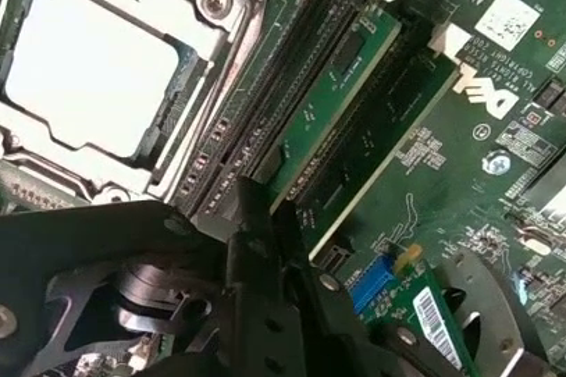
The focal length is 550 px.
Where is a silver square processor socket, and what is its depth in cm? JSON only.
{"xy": [88, 71], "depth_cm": 15.9}
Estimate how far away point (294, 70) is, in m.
0.160
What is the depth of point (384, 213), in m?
0.183
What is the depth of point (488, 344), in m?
0.134
